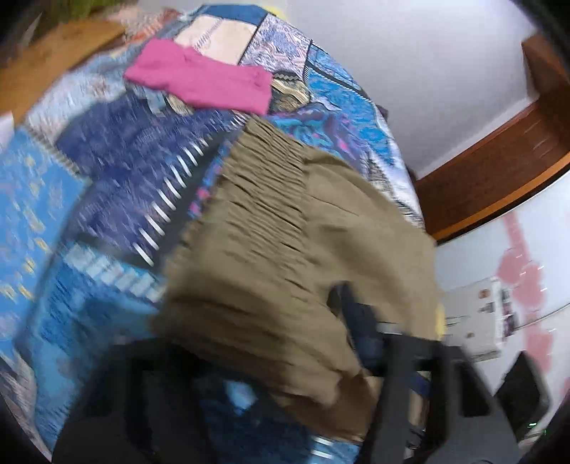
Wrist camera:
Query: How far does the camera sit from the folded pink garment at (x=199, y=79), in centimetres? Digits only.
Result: 29.1
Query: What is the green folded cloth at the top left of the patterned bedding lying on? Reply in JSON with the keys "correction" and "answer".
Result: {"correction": "The folded cloth is pink, not green.", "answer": "It is lying on the blue patterned fabric."}
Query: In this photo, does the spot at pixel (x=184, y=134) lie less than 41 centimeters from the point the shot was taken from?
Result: Yep.
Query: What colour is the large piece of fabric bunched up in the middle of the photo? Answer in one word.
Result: Khaki
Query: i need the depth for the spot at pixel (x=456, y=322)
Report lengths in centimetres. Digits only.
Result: 72.5
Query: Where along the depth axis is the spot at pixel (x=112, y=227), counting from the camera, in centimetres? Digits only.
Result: 10.3
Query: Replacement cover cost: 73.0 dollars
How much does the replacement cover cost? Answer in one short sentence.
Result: The replacement cover costs 73.0 dollars.
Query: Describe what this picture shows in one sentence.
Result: A dark gripper, blurred at the bottom of the view, is at a crumpled piece of fabric above a blue patchwork-patterned cover, with a small folded cloth further back.
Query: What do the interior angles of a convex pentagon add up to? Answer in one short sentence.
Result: They add up to 540 degrees.
